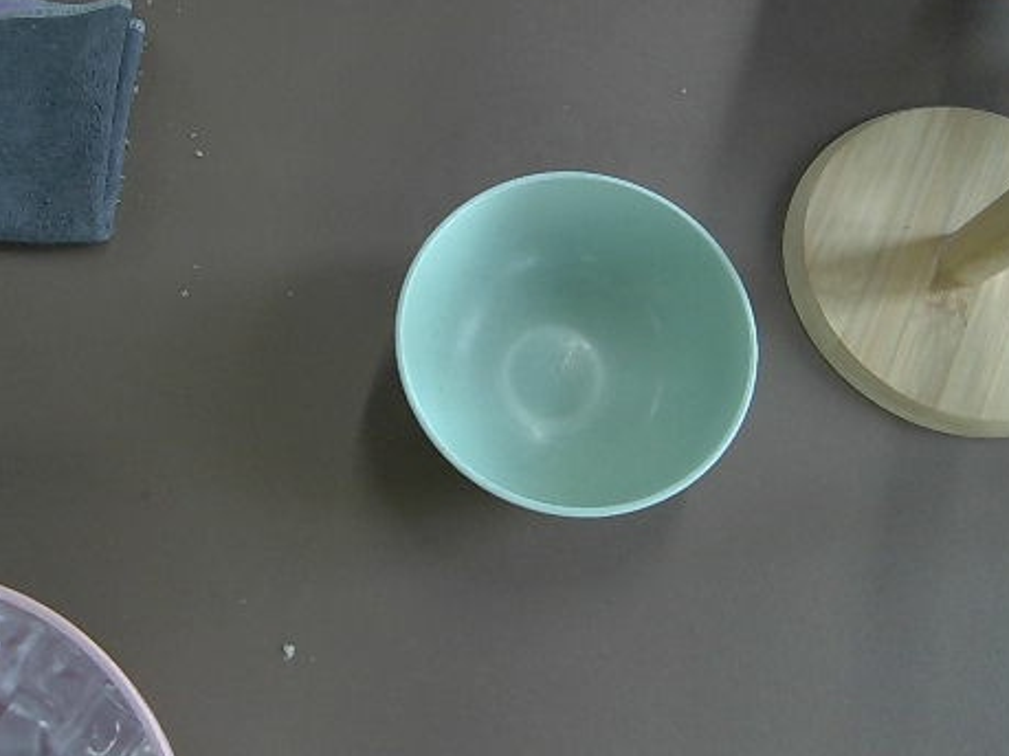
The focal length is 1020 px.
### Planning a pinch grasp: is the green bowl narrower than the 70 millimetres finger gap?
no

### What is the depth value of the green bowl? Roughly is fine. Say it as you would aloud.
four hundred twenty-seven millimetres

